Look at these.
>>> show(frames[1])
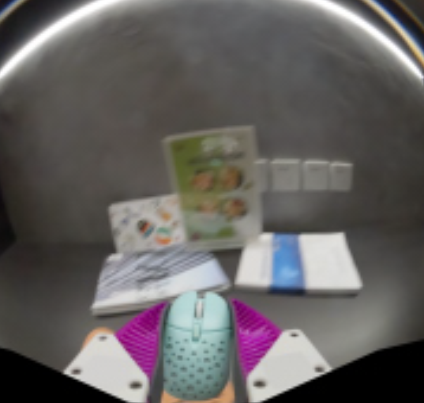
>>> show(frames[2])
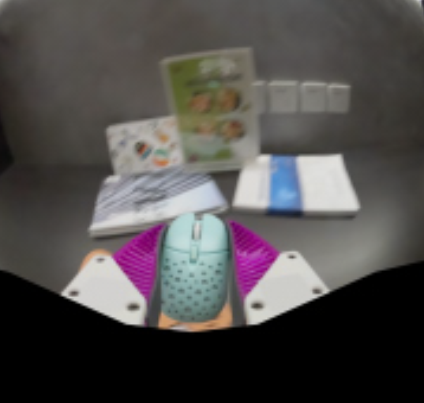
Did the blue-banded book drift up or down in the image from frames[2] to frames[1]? Down
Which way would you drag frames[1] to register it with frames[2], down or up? Up
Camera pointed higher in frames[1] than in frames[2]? Yes
